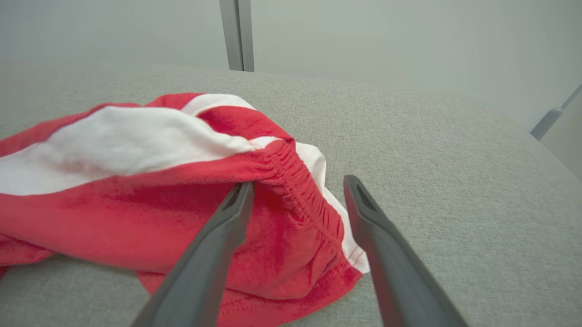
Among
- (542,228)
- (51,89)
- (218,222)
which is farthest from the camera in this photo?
(51,89)

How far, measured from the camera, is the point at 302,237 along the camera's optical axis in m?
0.108

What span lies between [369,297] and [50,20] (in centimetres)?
97.2

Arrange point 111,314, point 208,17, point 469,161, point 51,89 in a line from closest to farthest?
point 111,314
point 469,161
point 51,89
point 208,17

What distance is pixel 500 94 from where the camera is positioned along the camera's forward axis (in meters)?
0.634

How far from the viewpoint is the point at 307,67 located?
63.2 centimetres

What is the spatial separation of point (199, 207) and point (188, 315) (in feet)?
0.244

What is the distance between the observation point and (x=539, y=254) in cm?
15.7

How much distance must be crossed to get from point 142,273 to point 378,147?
0.218 metres

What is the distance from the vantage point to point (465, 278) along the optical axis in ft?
0.471

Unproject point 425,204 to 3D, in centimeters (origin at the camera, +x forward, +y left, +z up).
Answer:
(18.3, -11.0, -3.5)

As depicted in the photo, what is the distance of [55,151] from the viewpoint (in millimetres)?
124

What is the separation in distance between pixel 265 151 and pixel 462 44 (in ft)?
2.310

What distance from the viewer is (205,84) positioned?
0.308 metres

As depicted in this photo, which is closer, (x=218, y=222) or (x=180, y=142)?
(x=218, y=222)

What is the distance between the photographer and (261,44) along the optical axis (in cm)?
60.3

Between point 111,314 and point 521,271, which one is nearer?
point 111,314

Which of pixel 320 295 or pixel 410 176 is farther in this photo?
pixel 410 176

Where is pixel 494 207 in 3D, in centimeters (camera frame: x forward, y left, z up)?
(18.6, -17.2, -3.8)

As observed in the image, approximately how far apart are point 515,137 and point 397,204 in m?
0.225

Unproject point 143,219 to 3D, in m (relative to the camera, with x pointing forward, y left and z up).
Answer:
(0.122, 0.080, -0.031)

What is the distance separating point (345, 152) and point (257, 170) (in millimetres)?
138

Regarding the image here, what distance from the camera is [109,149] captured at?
105 millimetres
